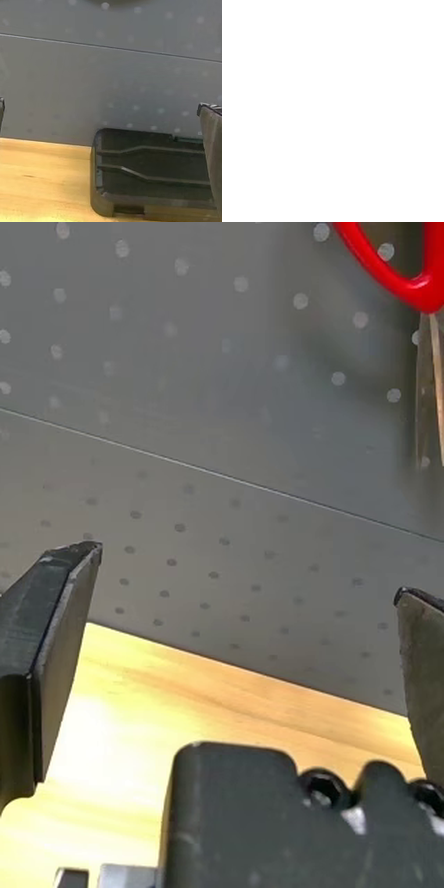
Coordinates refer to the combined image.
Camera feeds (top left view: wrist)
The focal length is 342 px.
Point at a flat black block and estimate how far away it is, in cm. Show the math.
Position in the image: (156, 175)
Edge pixels: (152, 220), (159, 132)
Apparent size = √((159 − 152)² + (220 − 132)²) = 88 px
Physical size ≈ 8.5 cm
Distance from the camera = focal length × physical size ÷ apparent size = 342 × 8.5 ÷ 88 = 33.0 cm
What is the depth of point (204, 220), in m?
0.304
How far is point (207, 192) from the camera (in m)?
0.300
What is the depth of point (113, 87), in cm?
30.4
